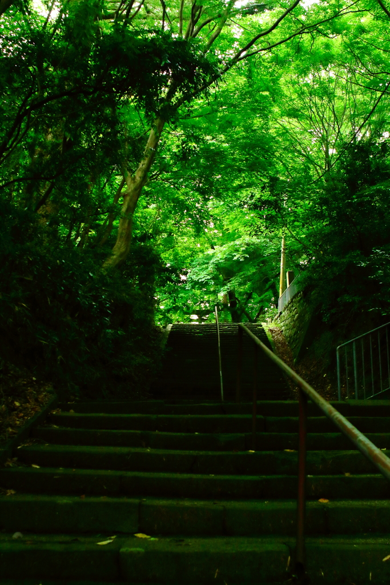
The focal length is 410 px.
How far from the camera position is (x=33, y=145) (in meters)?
5.20

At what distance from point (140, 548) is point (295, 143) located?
10.7m

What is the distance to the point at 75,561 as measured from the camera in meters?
2.29

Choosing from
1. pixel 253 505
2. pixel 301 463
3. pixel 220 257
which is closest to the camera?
pixel 301 463

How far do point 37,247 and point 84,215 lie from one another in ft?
5.37

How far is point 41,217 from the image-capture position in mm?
5766

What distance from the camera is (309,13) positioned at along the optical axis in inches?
320

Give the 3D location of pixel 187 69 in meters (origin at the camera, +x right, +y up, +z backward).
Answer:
(-0.09, 2.44, -4.45)

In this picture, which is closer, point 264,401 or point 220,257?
point 264,401

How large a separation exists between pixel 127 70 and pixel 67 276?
2.75m

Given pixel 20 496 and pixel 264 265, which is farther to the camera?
pixel 264 265

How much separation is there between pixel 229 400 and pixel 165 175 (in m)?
5.84

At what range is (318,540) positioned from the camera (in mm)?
2510

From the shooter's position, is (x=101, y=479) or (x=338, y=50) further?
(x=338, y=50)

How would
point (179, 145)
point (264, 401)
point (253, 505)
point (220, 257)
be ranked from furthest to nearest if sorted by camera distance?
point (220, 257) > point (179, 145) > point (264, 401) > point (253, 505)

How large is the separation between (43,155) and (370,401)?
5126 mm

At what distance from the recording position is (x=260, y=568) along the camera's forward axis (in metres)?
2.26

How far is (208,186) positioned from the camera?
9.48m

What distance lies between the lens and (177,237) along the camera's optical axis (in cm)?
1475

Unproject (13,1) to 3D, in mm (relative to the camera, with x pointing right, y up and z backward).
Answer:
(-1996, 3208, -4477)

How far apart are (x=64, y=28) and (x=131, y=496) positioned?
4.87m

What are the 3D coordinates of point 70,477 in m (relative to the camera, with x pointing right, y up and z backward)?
(-0.94, -1.40, -3.07)

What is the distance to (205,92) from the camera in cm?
501
